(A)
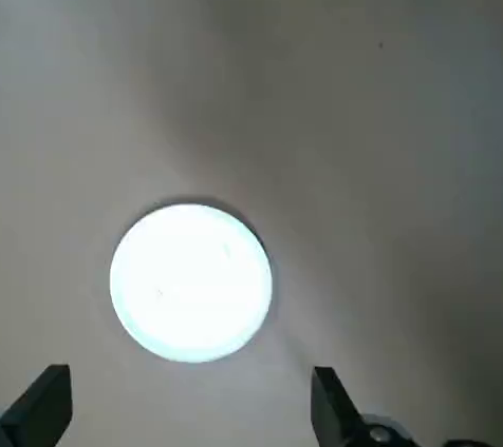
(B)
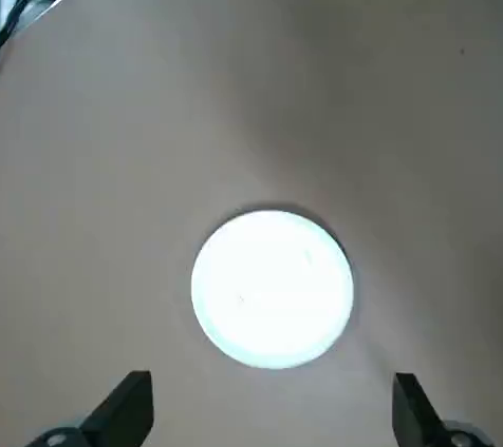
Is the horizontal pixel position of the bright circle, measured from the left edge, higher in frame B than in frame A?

yes

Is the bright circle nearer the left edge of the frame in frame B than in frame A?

no

